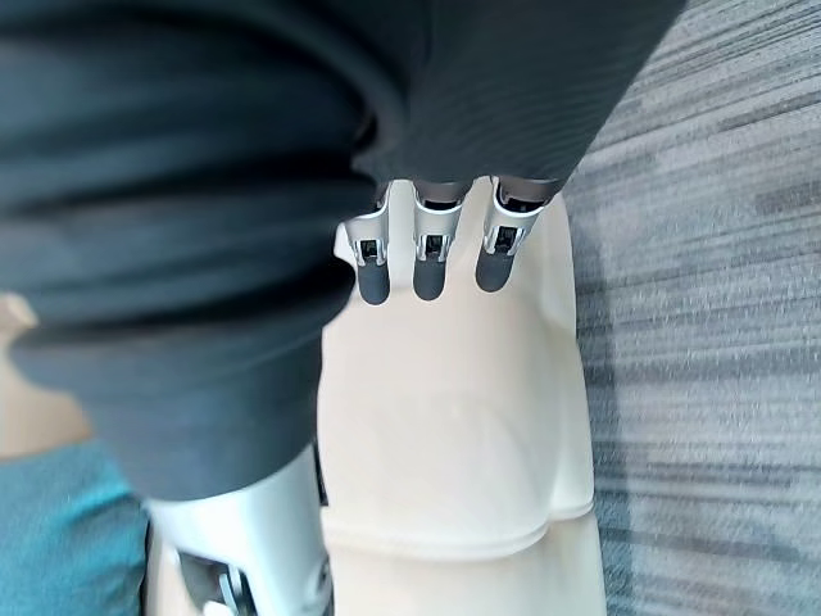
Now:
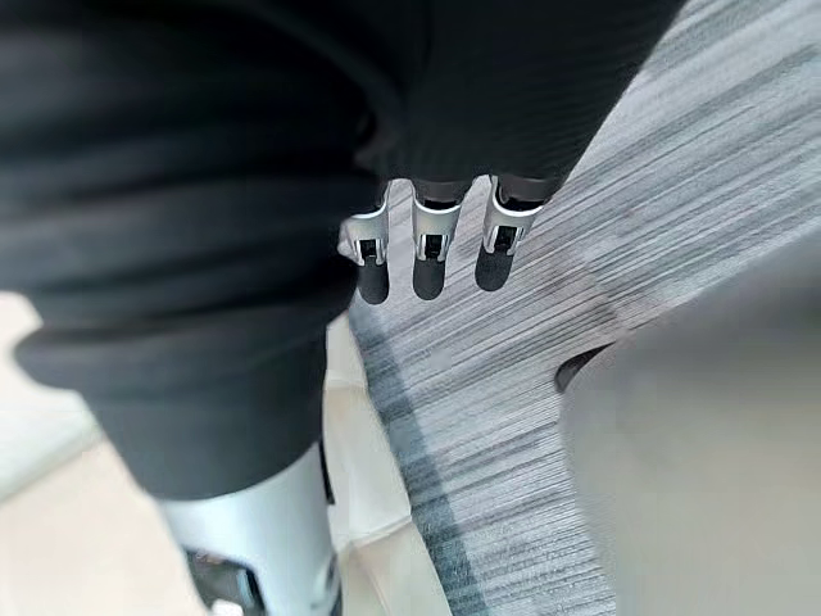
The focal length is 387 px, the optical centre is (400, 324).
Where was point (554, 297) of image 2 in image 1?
out of view
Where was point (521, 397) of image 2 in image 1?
[772, 401]
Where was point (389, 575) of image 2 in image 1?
[571, 542]
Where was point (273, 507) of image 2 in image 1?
on the gripper
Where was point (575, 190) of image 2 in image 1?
out of view
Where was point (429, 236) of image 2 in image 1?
on the gripper
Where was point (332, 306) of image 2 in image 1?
on the gripper
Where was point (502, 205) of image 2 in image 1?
on the gripper
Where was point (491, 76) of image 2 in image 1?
on the gripper
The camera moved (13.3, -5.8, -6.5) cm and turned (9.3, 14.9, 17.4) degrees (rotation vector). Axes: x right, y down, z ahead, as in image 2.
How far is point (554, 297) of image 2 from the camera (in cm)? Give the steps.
In image 1: out of view, so can't triangulate
Estimated depth ≈ 58.1 cm
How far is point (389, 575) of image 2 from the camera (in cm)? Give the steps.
In image 1: (571, 542)
Lens distortion: small
Corrected for the turn = (571, 542) rotated by (-9.3, -14.9, -17.4) degrees = (537, 556)
Disparity in x = 537 - 389 = 148 px
Pixels from centre = 537 - 400 = 137 px
Depth = (focal length * move right - pixels from centre * move ahead) / disparity = (387 * 13.3 - 137 * (-6.5)) / 148 = (5147.1 - (-890.5)) / 148 = 6037.6 / 148 = 40.8 cm
